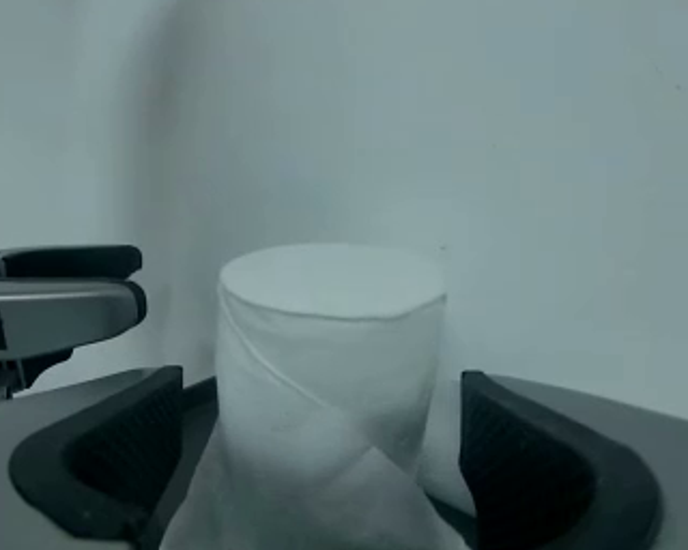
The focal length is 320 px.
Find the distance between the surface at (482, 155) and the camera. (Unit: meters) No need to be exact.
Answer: 0.09 meters
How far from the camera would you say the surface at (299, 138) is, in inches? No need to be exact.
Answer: 5 inches
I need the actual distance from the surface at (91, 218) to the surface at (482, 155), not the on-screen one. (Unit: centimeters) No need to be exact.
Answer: 58 centimeters
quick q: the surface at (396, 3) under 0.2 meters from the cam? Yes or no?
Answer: yes
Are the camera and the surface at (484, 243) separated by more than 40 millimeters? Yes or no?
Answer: yes
